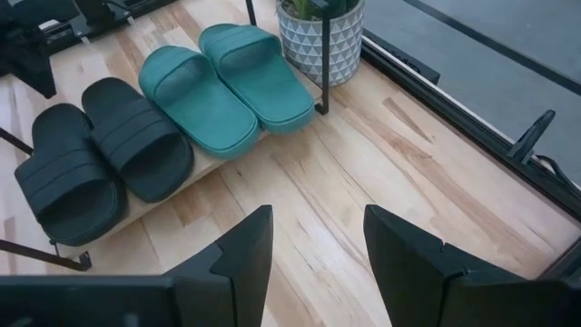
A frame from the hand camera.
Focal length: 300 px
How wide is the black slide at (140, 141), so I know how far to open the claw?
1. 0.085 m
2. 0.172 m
1
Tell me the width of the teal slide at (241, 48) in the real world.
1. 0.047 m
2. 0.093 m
2
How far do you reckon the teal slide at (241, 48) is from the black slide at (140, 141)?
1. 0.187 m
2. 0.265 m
1
